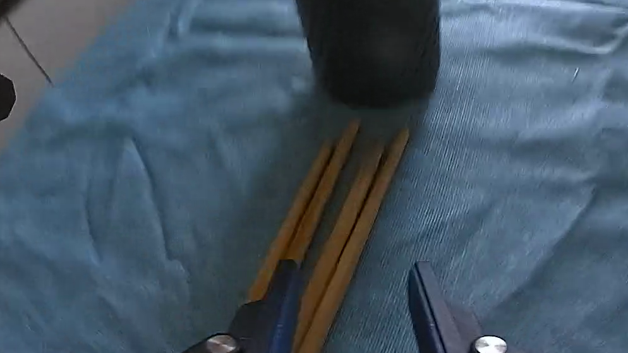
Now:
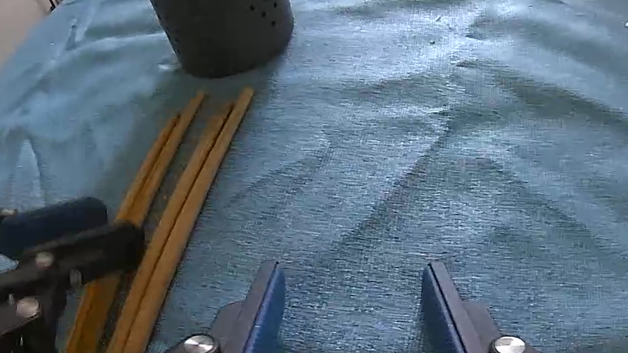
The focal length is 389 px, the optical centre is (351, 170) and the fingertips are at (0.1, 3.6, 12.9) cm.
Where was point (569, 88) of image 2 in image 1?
out of view
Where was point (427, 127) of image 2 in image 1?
[576, 193]
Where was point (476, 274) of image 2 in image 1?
[611, 336]
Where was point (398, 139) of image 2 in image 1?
[551, 202]
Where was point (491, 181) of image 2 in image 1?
[626, 251]
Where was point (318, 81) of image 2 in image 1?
[473, 130]
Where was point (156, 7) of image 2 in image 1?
[307, 25]
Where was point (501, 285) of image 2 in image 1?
[627, 346]
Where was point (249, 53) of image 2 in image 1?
[402, 89]
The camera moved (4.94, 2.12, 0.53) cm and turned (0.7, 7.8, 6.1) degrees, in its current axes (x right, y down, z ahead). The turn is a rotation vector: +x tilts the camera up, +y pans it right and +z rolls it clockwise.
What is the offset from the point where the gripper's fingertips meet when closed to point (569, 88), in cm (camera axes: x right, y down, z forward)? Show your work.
Match in image 1: out of view, so can't triangulate
Depth ≈ 17.0 cm
Right of the camera ≈ 11.0 cm
Down from the camera ≈ -4.2 cm
Offset = (right, down, depth) - fingertips = (11.0, -4.2, 17.0) - (0.1, 3.6, 12.9) = (10.9, -7.8, 4.1) cm
Between the fingers? no
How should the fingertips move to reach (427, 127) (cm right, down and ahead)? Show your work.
Match in image 1: (576, 193)
Lens distortion: too large to triangulate
Depth ≈ 16.5 cm
Right of the camera = (x - centre x) * depth / focal length = (427 - 351) * 16.5 / 389 = 3.2 cm
Down from the camera = (y - centre y) * depth / focal length = (127 - 170) * 16.5 / 389 = -1.8 cm
Offset = (right, down, depth) - fingertips = (3.2, -1.8, 16.5) - (0.1, 3.6, 12.9) = (3.1, -5.4, 3.6) cm
Between the fingers? no
